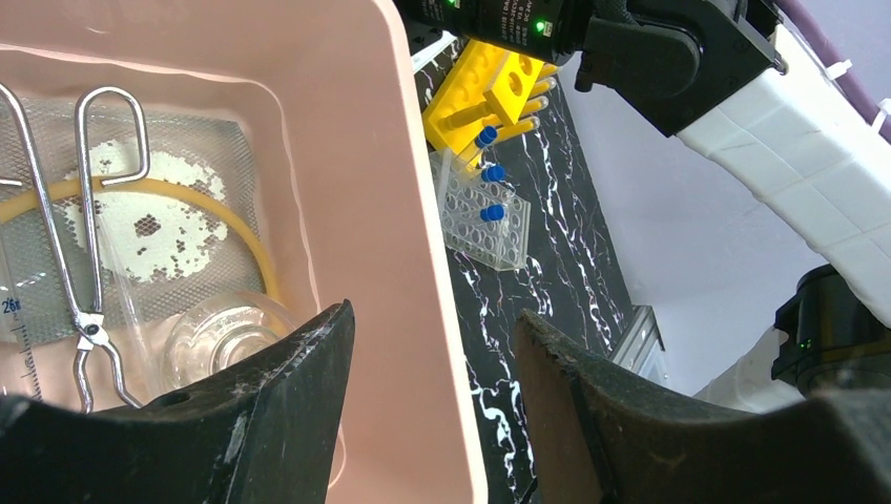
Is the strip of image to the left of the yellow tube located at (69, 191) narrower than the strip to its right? yes
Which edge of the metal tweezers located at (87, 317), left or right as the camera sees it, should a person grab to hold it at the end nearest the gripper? right
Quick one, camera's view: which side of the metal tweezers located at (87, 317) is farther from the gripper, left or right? left
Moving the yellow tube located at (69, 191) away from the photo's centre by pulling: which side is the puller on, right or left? left
